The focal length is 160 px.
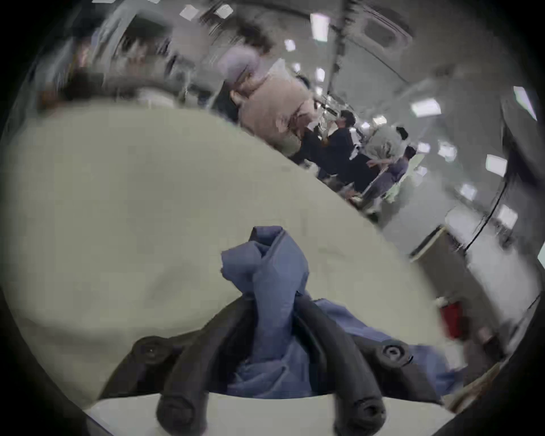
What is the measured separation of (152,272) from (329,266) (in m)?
0.286

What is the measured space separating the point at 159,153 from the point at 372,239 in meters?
0.796

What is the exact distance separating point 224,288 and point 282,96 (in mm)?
1337

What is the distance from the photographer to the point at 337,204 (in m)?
0.706

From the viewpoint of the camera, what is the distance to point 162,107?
0.543 meters

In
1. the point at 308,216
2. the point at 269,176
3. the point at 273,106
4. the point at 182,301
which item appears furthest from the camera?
the point at 273,106

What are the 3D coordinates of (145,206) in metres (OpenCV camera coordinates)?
(-0.170, -0.016, 0.172)

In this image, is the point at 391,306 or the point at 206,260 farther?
the point at 391,306

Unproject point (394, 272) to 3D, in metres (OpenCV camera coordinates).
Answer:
(0.453, 0.202, 0.472)

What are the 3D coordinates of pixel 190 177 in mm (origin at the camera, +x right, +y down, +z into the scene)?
(-154, -76, 272)

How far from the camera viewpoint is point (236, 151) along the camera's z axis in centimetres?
52.4

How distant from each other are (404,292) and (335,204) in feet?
1.517

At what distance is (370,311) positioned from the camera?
243 mm

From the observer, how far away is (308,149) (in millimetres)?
1822

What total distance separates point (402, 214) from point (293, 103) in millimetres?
2914

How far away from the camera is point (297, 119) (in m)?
1.199

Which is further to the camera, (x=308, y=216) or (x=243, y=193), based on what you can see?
(x=308, y=216)

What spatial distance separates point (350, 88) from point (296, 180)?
814.1 cm

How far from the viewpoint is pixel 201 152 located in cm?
37.4

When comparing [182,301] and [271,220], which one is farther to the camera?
[271,220]

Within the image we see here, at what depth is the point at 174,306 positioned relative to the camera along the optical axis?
11.6cm

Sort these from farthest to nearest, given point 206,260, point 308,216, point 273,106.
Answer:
point 273,106 > point 308,216 > point 206,260

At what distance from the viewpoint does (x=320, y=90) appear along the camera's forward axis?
5.784 metres
